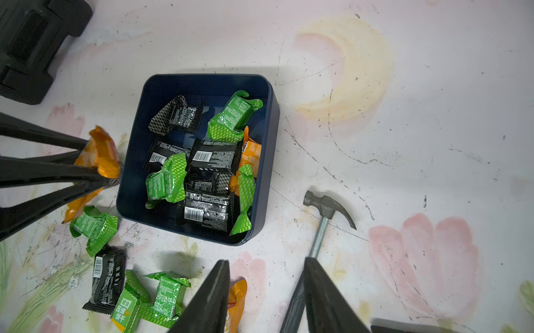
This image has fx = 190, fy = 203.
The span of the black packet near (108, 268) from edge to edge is 4 centimeters.
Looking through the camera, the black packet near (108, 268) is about 27 centimeters away.
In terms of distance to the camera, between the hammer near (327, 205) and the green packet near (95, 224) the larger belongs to the green packet.
